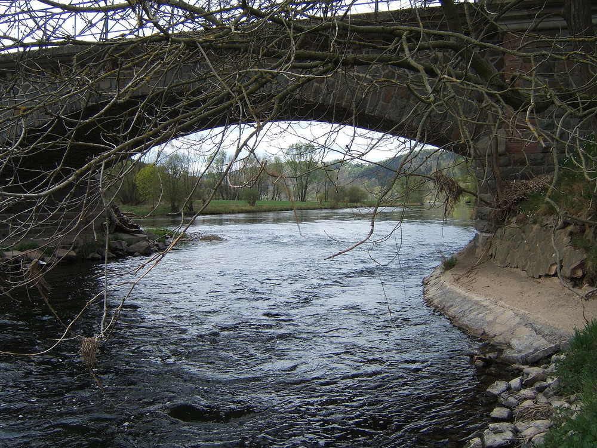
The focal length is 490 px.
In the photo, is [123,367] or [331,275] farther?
[331,275]

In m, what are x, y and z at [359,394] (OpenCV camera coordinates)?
(0.63, 1.77, 5.09)

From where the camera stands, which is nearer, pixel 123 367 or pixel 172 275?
pixel 123 367

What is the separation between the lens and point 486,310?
7.10m

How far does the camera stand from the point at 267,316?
8250 mm

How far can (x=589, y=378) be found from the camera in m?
4.03

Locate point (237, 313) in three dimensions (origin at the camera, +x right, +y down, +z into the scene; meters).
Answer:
(-1.05, 1.56, 8.50)

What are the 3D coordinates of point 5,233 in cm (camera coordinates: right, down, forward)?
(-881, 30, 1474)

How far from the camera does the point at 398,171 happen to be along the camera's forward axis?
325cm

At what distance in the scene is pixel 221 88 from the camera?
3.84 metres

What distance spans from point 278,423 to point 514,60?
26.2ft

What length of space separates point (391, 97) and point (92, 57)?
23.0 feet

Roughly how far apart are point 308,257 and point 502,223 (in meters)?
6.82

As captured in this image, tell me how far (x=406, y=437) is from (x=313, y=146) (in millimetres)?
2579

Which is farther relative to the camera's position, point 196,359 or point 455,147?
point 455,147

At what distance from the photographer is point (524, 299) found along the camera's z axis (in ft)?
22.2

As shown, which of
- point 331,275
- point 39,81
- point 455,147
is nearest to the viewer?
point 39,81

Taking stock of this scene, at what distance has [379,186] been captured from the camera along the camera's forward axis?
562 cm

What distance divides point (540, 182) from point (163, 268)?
9.63m

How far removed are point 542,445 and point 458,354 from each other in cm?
281

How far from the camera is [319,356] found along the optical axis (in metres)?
6.28

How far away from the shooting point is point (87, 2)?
13.5 ft

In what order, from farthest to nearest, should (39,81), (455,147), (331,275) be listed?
(331,275) → (455,147) → (39,81)
